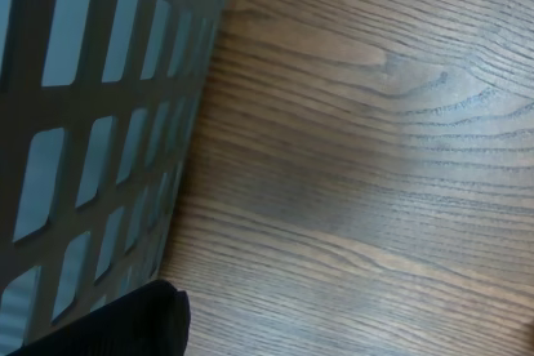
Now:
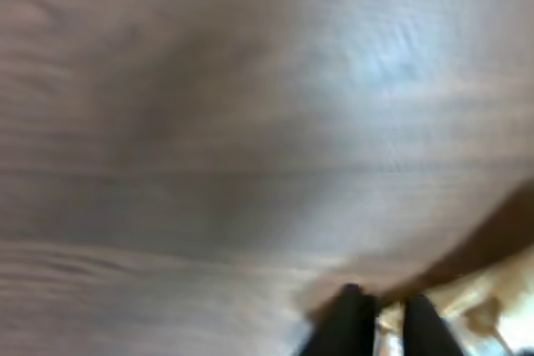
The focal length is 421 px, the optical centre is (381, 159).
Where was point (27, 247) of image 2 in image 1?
[317, 235]
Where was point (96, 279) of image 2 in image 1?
[357, 270]
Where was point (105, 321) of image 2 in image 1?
[353, 306]
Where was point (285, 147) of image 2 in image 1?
[531, 192]
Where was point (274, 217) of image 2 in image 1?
[506, 247]
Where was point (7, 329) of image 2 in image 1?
[282, 296]
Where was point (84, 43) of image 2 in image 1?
[406, 86]
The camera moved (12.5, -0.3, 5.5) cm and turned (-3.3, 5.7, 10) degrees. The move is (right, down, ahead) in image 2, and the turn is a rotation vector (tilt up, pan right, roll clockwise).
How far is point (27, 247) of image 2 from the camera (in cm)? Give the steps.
Match in image 1: (317, 235)
Lens distortion: too large to triangulate
Depth by eye: about 21.8 cm
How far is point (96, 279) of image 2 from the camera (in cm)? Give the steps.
Match in image 1: (357, 270)
Lens distortion: small
Without the rotation = (357, 270) rotated by (3.3, -5.7, -10) degrees = (333, 251)
Parallax in x = 333 - 96 = 237 px
Pixels from centre = 333 - 381 = -48 px
Depth = (focal length * move right - pixels from centre * move ahead) / parallax = (421 * 12.5 - (-48) * 5.5) / 237 = (5262.5 - (-264)) / 237 = 5526.5 / 237 = 23.3 cm
